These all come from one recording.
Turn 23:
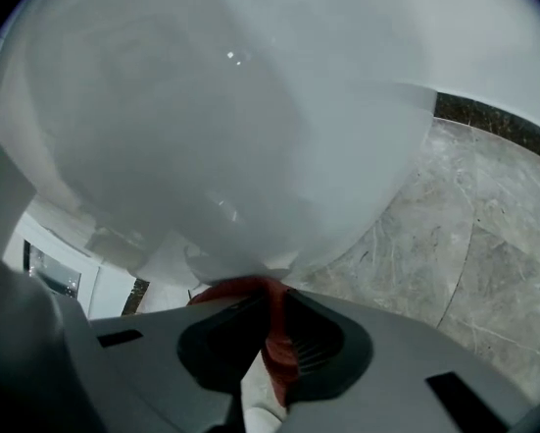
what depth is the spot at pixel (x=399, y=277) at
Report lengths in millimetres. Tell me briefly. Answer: Looks like 202 millimetres.
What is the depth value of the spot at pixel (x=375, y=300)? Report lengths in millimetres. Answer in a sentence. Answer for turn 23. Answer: I'd say 207 millimetres.
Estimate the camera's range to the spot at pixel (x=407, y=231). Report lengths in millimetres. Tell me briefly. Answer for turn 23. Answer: About 226 millimetres.
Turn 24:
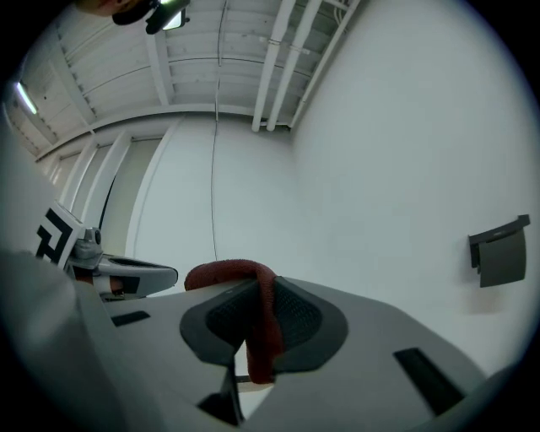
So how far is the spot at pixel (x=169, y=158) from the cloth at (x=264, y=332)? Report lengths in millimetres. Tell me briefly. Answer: Estimated: 1570 millimetres.
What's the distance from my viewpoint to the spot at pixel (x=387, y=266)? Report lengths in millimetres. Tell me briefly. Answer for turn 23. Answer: Around 223 millimetres.
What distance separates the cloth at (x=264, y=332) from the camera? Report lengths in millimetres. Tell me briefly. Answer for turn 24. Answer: Roughly 90 millimetres.
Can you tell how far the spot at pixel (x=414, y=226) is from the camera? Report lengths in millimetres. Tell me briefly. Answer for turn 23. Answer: Roughly 221 millimetres from the viewpoint.
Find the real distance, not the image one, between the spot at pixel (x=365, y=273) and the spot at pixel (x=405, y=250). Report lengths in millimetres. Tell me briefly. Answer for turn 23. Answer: 93 millimetres
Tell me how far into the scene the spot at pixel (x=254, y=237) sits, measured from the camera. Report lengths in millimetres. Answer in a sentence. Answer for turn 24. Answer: That's 1014 millimetres.
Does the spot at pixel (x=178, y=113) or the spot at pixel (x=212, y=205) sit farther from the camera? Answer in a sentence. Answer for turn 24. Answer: The spot at pixel (x=178, y=113), it's more distant.
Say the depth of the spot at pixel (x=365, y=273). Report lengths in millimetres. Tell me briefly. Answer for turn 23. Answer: Estimated at 242 millimetres.
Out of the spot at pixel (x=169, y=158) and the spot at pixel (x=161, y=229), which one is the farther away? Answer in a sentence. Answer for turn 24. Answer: The spot at pixel (x=169, y=158) is deeper.
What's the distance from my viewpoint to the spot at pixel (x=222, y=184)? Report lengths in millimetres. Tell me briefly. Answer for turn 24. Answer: About 1107 millimetres from the camera.
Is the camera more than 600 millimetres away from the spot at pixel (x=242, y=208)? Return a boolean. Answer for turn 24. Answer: True
